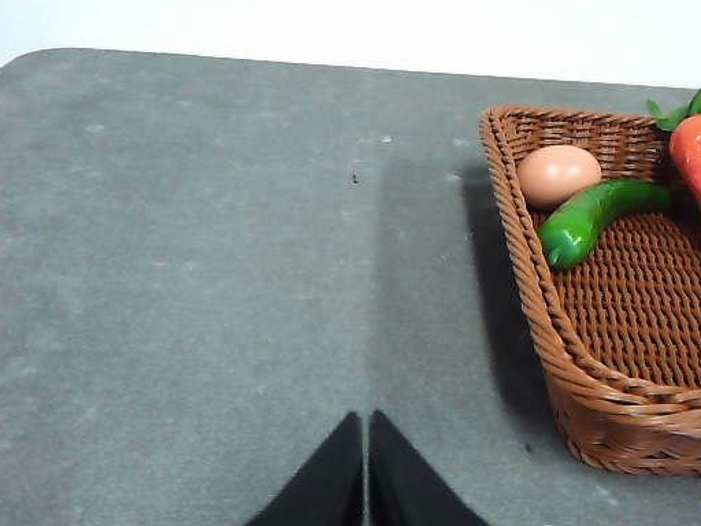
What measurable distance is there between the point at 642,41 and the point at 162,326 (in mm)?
623

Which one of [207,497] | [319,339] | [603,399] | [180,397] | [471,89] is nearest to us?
[603,399]

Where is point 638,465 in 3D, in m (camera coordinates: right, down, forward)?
(0.115, 0.081, 0.245)

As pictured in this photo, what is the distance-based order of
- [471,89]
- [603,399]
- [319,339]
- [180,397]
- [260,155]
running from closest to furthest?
[603,399], [180,397], [319,339], [260,155], [471,89]

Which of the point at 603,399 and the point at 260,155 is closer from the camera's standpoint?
the point at 603,399

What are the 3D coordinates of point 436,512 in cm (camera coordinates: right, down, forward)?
(1.1, 3.3, 8.2)

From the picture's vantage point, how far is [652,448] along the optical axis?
0.759 ft

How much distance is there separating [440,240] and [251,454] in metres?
0.20

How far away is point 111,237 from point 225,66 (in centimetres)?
34.6

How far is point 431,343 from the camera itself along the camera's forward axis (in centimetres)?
31.8

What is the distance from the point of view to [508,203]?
0.32 meters

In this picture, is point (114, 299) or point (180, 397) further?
point (114, 299)

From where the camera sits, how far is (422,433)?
0.27 meters

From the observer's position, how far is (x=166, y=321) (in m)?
0.32

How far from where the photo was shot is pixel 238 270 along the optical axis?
36.1 cm

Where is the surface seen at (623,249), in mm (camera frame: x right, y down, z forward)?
(169, -8, 383)

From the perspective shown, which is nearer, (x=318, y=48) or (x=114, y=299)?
(x=114, y=299)

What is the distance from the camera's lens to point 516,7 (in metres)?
0.67

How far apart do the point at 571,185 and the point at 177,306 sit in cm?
25.3

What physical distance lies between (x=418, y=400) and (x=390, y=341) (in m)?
0.04

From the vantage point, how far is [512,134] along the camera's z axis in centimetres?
43.0

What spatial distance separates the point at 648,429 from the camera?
0.670 ft

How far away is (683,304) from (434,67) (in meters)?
0.45
